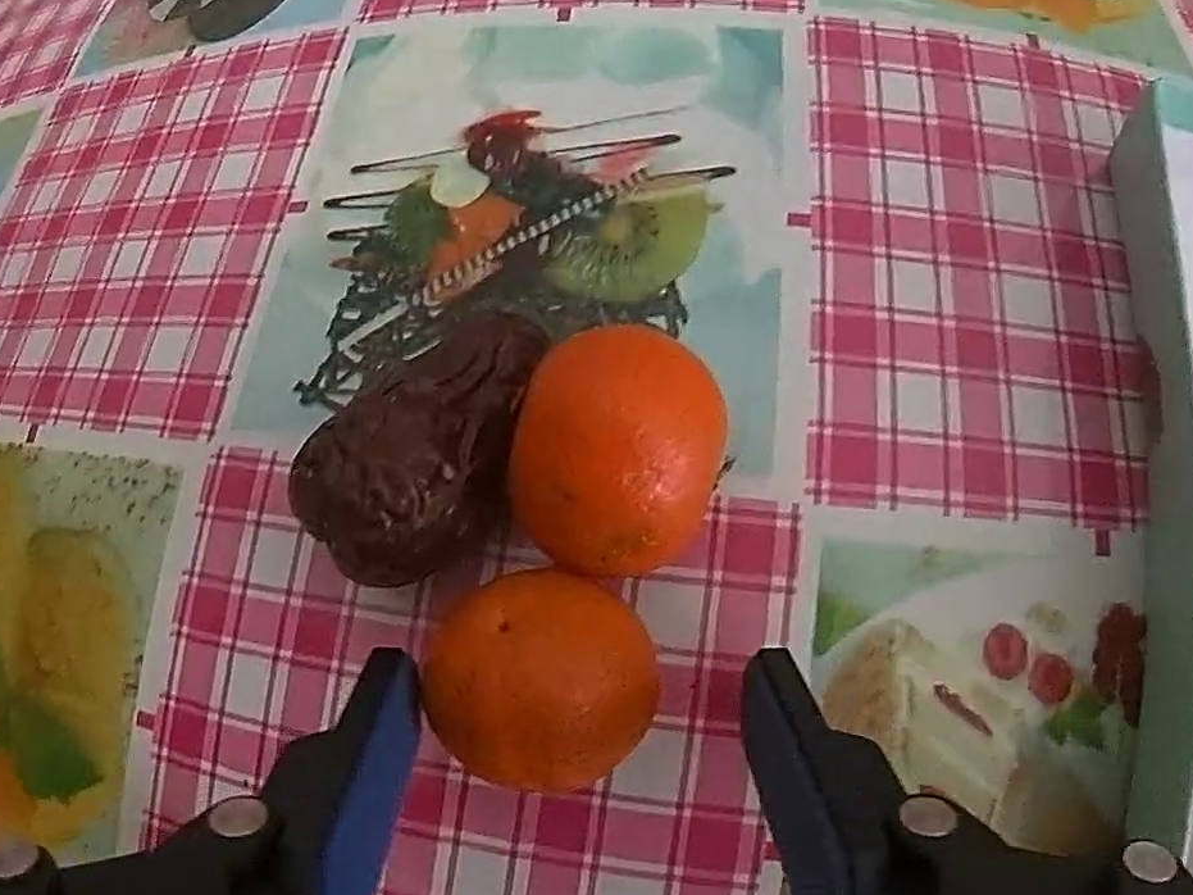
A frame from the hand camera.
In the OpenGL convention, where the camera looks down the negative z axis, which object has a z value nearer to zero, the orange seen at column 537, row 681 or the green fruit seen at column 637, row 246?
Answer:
the orange
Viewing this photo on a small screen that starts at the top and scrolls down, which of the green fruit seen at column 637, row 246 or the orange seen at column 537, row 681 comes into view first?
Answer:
the green fruit
